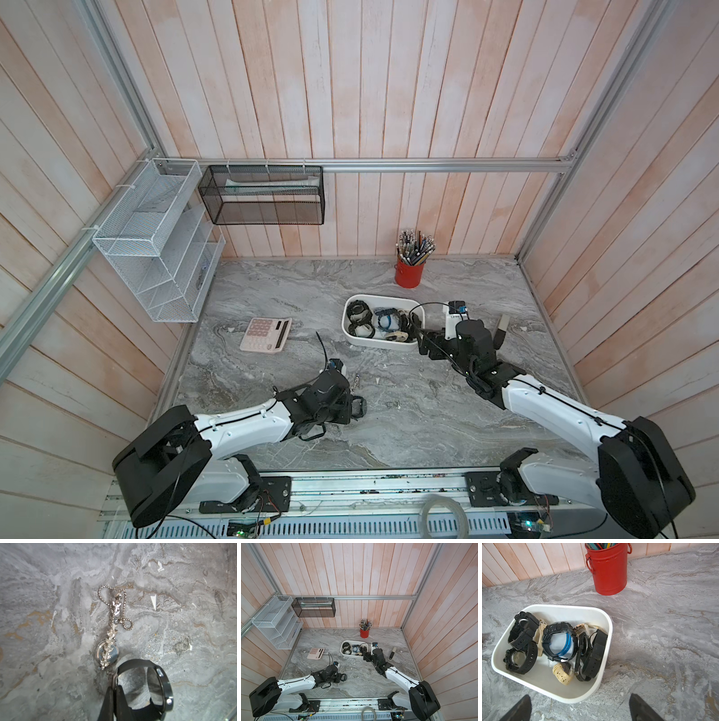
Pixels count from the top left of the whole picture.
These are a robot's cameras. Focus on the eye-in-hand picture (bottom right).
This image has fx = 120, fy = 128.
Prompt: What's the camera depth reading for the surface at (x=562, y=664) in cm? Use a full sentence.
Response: The distance between the lens and the surface at (x=562, y=664) is 23.2 centimetres.

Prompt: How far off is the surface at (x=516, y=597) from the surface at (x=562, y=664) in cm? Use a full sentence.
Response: The surface at (x=562, y=664) and the surface at (x=516, y=597) sit about 40.2 centimetres from each other.

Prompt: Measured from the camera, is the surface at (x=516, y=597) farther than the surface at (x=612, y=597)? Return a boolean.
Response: True

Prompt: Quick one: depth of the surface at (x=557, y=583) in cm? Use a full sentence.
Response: The camera's distance to the surface at (x=557, y=583) comes out to 43.3 centimetres.

